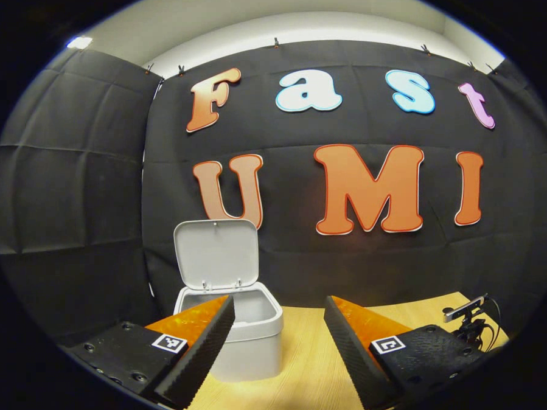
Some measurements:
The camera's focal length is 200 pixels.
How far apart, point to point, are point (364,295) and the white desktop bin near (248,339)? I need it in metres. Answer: 0.543
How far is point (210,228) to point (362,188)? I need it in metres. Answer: 0.481
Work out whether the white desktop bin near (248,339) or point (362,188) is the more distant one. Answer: point (362,188)
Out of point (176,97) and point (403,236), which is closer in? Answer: point (403,236)
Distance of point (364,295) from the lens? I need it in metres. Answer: 0.632
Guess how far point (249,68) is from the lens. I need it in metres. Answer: 0.701
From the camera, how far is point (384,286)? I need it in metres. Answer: 0.607
